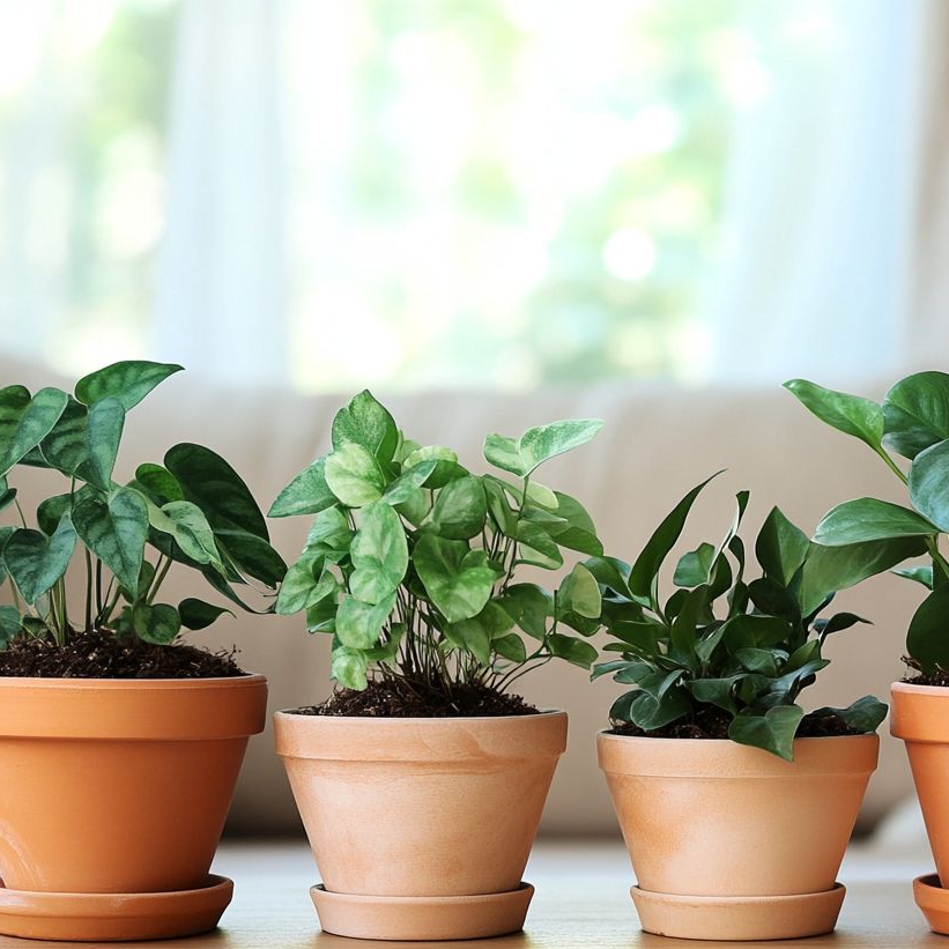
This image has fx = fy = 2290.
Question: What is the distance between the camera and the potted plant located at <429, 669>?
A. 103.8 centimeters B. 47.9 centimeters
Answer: A.

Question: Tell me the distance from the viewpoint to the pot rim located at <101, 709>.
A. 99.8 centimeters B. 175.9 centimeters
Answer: A.

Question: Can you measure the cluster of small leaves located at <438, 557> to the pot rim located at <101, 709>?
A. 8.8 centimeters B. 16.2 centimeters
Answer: B.

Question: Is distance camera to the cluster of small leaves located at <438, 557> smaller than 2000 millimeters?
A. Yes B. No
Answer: A.

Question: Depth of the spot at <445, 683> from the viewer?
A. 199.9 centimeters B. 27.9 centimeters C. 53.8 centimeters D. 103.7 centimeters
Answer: D.

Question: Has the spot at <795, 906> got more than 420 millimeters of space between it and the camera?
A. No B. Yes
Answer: B.

